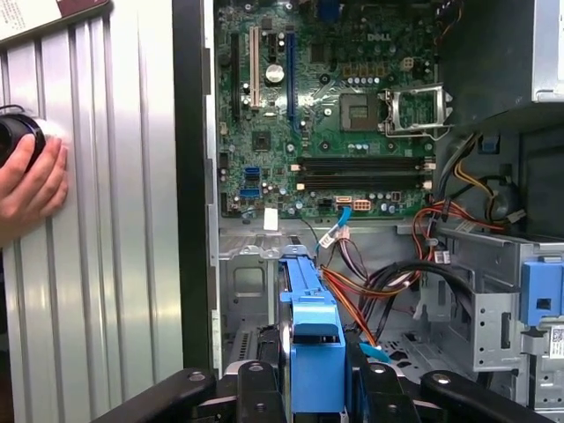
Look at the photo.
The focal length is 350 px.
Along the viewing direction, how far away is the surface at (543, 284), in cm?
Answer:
25.1 cm
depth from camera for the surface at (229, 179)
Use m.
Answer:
0.393 m
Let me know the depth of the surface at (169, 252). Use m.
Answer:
0.413 m
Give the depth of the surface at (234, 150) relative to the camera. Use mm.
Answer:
391 mm
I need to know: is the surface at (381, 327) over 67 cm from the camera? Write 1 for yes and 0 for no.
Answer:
0
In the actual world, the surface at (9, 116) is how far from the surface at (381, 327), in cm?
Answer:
48.0 cm
